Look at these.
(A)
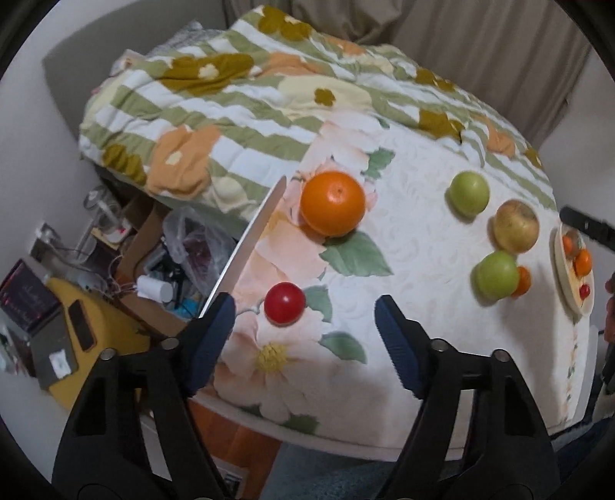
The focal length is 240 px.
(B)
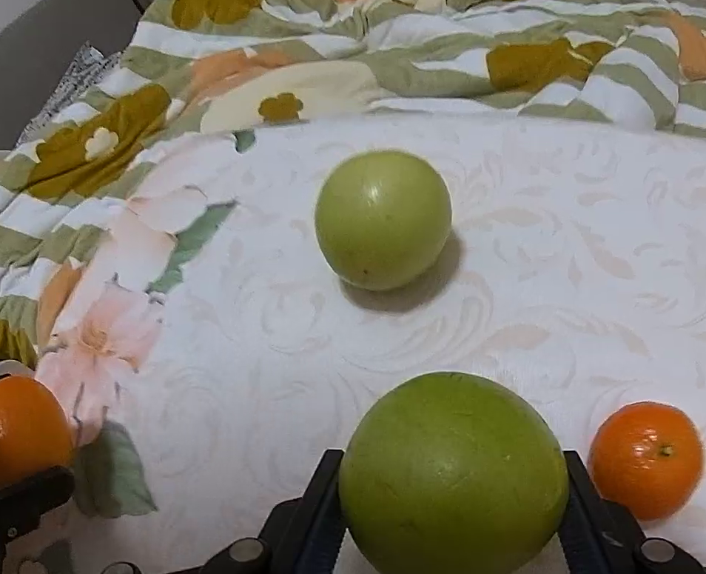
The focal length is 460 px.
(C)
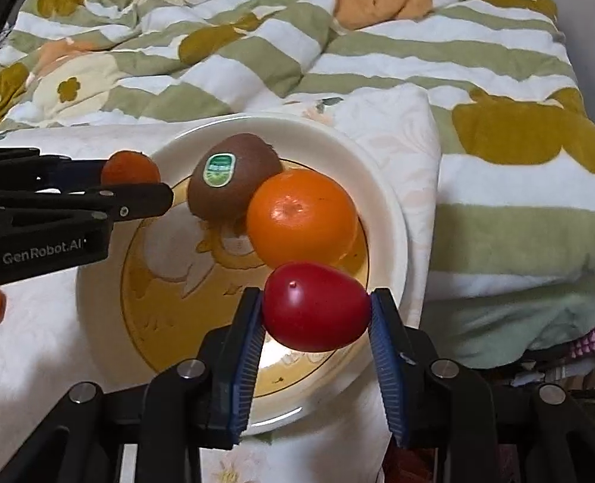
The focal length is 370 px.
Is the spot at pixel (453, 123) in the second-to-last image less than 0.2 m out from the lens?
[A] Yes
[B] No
B
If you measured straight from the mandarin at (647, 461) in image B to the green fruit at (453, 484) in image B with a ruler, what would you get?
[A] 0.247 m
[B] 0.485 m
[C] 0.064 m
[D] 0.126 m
C
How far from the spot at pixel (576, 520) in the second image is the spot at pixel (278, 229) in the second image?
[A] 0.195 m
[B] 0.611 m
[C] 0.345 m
A
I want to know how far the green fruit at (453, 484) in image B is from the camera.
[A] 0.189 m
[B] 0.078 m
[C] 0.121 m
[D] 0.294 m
B
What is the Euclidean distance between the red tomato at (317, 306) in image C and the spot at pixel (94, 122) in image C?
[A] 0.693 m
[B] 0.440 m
A
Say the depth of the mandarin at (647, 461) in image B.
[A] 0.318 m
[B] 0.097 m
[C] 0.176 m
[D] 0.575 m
B
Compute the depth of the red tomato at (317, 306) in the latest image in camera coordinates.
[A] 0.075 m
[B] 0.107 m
B
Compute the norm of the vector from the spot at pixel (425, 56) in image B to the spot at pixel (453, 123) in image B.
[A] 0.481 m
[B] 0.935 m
A
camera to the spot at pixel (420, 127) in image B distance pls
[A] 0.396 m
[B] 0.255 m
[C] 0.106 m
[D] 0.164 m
B
